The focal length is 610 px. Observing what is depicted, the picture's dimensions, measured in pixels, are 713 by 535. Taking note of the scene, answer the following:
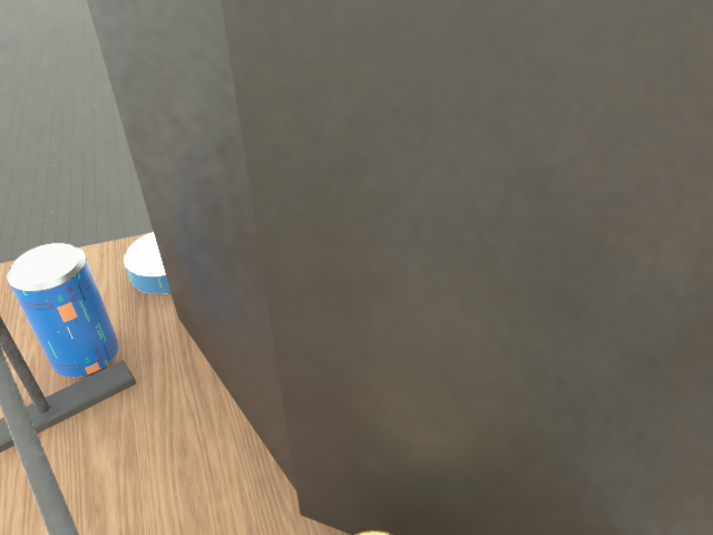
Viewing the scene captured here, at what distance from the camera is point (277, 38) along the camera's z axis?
23.7 cm

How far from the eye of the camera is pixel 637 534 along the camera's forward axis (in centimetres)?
33.8

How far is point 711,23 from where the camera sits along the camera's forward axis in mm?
180

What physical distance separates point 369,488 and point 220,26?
307mm

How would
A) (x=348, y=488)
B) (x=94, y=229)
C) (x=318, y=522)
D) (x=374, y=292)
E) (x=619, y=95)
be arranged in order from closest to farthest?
1. (x=619, y=95)
2. (x=374, y=292)
3. (x=348, y=488)
4. (x=318, y=522)
5. (x=94, y=229)

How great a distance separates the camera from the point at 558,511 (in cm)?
35.3

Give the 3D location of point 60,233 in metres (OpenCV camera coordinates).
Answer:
(-0.909, -0.104, 1.876)

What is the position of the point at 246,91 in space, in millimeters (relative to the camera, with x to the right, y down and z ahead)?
(-46, -74, 257)

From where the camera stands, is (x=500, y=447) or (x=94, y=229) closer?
(x=500, y=447)

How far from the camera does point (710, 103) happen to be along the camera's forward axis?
0.193m

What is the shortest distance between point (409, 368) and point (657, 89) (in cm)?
18.4

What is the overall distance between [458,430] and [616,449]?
0.269ft

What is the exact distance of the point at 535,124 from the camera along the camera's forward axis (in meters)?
0.218

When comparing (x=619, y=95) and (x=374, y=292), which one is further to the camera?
(x=374, y=292)

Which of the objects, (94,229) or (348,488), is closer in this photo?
(348,488)

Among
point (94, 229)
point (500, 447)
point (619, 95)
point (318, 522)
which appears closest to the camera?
point (619, 95)

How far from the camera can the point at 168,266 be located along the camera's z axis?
59.5 cm

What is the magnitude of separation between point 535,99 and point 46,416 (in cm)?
52.1

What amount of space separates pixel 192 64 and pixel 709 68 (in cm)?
23.7

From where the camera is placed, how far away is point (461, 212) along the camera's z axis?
25.3 cm

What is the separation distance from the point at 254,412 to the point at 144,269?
0.245m

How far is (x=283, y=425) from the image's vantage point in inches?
17.84

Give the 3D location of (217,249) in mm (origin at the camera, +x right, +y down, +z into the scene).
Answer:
(-95, -13, 416)
